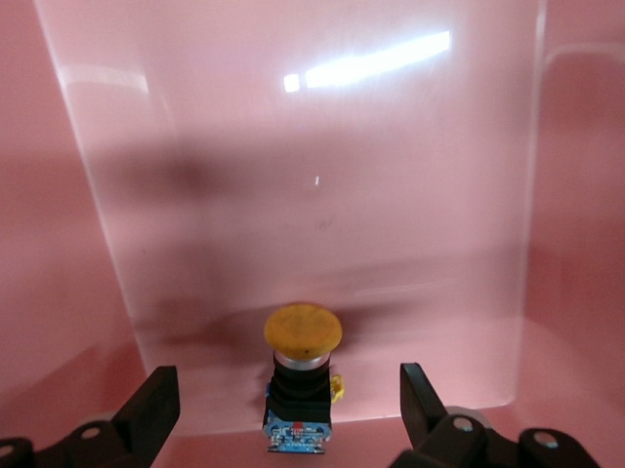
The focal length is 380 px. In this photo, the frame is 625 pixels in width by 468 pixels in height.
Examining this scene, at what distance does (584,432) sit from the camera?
6.72 inches

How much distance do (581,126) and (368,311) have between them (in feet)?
0.42

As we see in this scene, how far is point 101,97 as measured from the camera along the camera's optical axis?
0.17 metres

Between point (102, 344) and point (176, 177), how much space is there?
93mm

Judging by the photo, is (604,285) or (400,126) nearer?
(604,285)

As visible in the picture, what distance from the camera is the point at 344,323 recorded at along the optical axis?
21.2 centimetres

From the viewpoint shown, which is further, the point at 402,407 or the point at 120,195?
the point at 120,195

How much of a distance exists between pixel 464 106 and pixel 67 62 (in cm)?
18.1

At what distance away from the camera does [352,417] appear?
0.766 ft

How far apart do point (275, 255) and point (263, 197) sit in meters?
0.03

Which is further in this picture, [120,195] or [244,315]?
[244,315]

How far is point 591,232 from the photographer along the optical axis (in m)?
0.15

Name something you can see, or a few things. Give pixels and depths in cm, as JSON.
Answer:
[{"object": "bin walls", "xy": [577, 245], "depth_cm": 15.9}]

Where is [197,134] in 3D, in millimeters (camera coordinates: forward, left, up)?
(178, 55, 48)

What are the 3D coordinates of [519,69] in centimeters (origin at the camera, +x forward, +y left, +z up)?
(16.9, -9.2, 7.5)

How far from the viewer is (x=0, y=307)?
0.14 m

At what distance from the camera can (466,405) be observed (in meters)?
0.23

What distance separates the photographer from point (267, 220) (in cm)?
19.2
